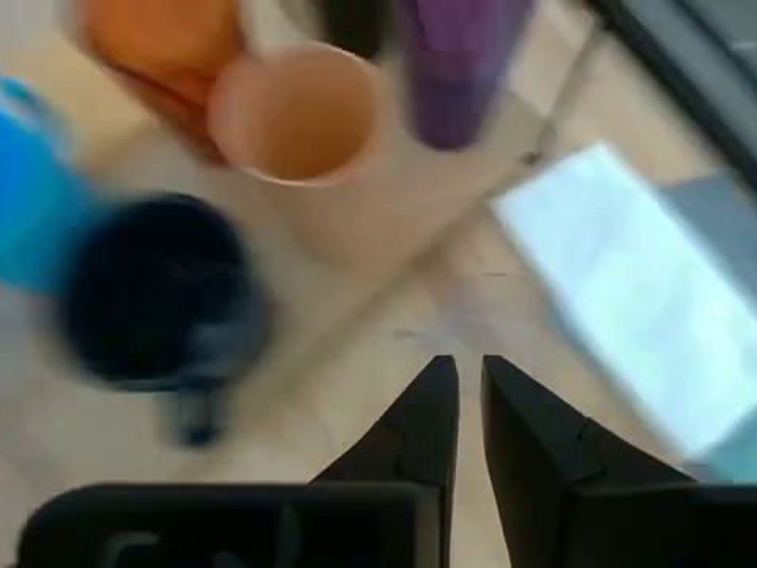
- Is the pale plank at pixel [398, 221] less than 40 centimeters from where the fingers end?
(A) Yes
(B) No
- A
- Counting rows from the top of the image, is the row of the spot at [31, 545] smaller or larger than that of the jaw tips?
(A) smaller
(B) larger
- B
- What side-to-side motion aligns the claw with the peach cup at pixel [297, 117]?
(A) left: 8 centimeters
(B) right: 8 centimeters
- A
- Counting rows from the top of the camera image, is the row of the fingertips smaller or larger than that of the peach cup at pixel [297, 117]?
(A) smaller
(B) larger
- B
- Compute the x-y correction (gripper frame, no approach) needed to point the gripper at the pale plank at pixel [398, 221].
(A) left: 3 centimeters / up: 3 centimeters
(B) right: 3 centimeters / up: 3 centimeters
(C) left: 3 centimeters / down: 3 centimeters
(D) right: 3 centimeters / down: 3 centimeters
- C
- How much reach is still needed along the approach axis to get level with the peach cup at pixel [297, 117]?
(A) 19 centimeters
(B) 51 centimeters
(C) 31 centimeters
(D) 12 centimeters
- A
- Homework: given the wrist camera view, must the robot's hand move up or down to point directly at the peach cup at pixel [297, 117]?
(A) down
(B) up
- B
